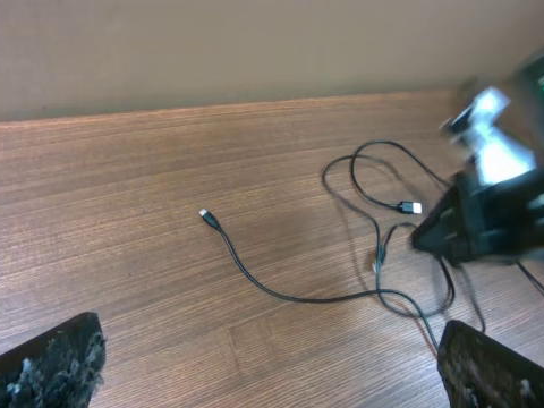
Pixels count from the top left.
Find the distance between pixel (103, 127) and the camera. Answer in a sentence.
Pixel (103, 127) has a depth from the camera of 16.9 in.
How far does pixel (187, 277) sit from pixel (103, 127)? Answer in a sentence.
Going straight from pixel (103, 127) to pixel (187, 277) covers 8.2 in.
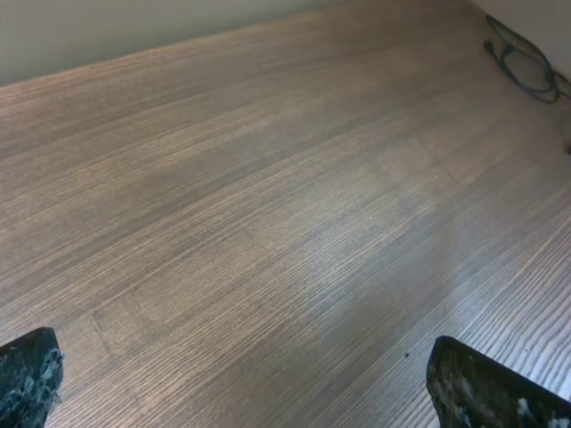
Find the distance between pixel (318, 295) and the camera. Answer in a sentence.
Pixel (318, 295) has a depth from the camera of 15.5 in.
How far does pixel (365, 108) sit from pixel (1, 268)? Answer in a sentence.
Going straight from pixel (1, 268) to pixel (365, 108) covers 19.3 in.
